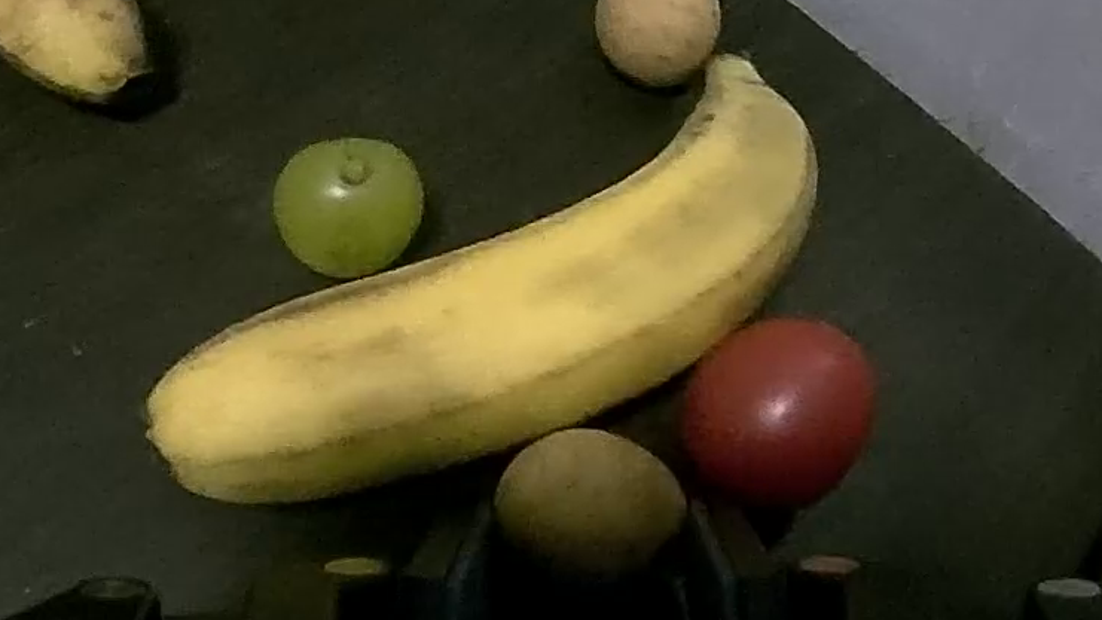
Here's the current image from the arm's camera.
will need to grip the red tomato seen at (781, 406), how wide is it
roughly 30 mm
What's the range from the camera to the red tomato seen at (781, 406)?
roughly 163 mm
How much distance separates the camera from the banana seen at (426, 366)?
roughly 151 mm
